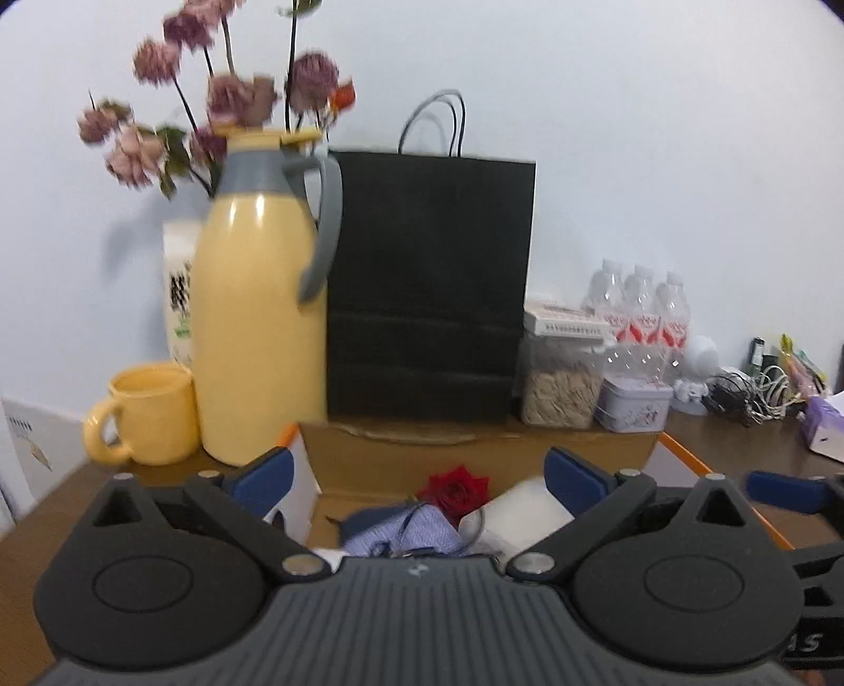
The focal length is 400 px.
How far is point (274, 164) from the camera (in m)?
0.30
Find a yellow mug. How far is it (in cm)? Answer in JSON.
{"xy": [151, 417], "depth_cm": 30.4}
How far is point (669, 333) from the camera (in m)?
0.53
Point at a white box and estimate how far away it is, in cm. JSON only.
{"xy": [528, 510], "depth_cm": 24.9}
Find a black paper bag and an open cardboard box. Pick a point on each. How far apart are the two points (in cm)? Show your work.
Black paper bag: pixel (430, 285), depth ~ 45.6 cm
Open cardboard box: pixel (475, 449), depth ~ 30.7 cm
Offset in the image plane ~ 15.8 cm
Depth offset = 45.6 - 30.7 = 14.9 cm
Total distance = sqrt(offset in the image plane**2 + depth offset**2) = sqrt(15.8**2 + 14.9**2) = 21.7 cm
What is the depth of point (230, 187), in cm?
30.4
